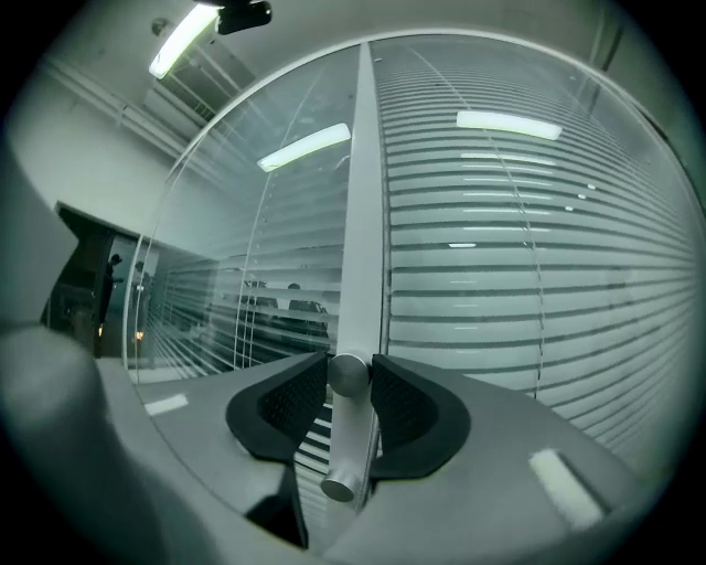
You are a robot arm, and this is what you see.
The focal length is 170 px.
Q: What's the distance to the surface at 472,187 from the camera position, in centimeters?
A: 14
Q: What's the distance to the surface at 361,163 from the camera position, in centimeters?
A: 15
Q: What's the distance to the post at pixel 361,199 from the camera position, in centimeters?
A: 14
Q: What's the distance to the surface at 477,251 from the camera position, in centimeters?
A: 13
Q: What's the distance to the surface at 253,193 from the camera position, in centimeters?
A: 27
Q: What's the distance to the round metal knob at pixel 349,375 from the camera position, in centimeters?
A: 11
